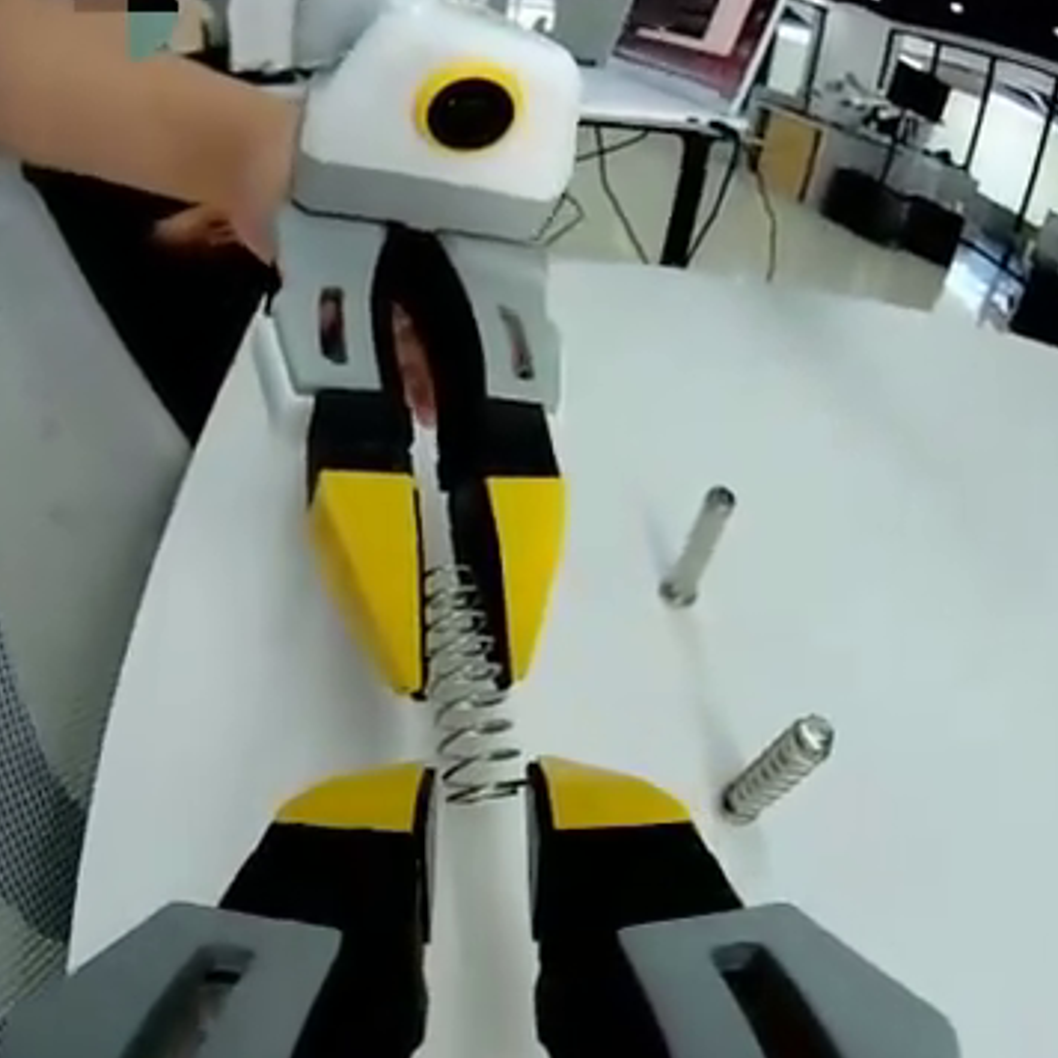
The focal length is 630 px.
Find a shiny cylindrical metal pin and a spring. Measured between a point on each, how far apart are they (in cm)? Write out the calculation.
Shiny cylindrical metal pin: pixel (806, 741), depth ≈ 14.9 cm
Spring: pixel (465, 679), depth ≈ 12.5 cm
Offset in the image plane ≈ 10.2 cm
Depth offset = 14.9 - 12.5 = 2.4 cm
Straight-line distance = √(offset in the image plane² + depth offset²) = √(10.2² + 2.4²) = 10.5 cm
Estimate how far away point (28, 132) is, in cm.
20.2
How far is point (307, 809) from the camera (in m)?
0.089
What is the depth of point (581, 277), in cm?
50.9
